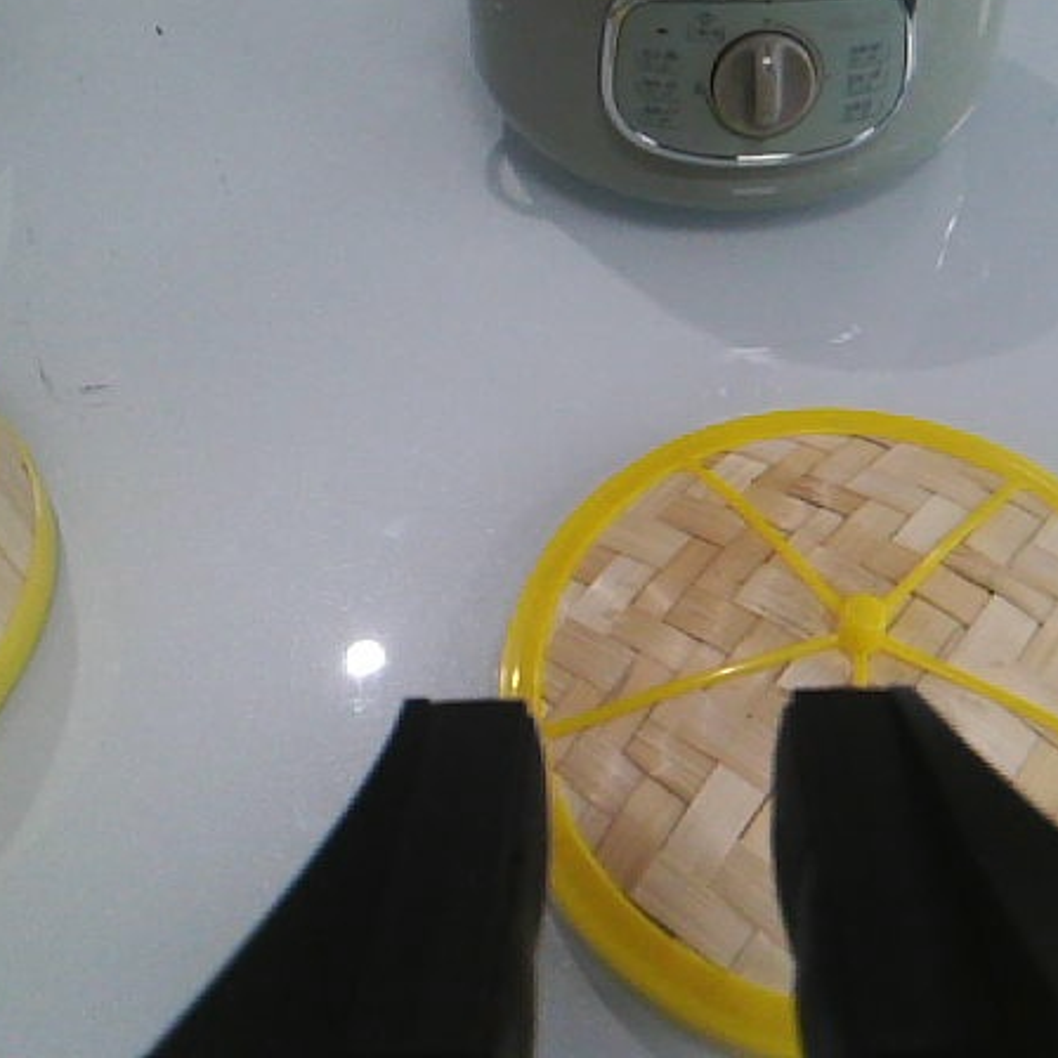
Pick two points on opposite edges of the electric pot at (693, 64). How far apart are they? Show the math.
Real size ≈ 22.0 cm
Edge pixels: (478, 66), (985, 66)
Apparent size = 985 − 478 = 507 px
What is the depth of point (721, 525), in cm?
38.2
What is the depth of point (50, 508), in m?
0.419
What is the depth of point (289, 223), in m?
0.528
